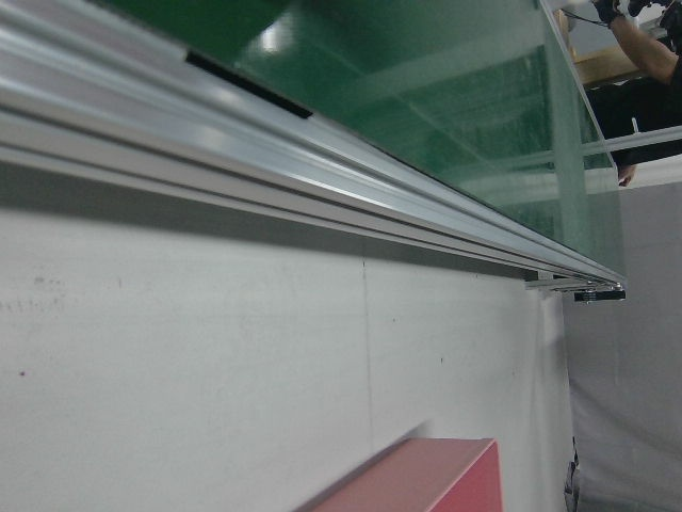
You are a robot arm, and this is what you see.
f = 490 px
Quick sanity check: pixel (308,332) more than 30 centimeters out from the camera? yes
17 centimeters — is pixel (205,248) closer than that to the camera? no
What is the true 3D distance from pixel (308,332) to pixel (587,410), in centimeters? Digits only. 133.4
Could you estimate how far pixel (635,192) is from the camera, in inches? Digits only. 56.8
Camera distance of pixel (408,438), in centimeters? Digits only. 59.9
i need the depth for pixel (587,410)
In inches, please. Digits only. 58.1
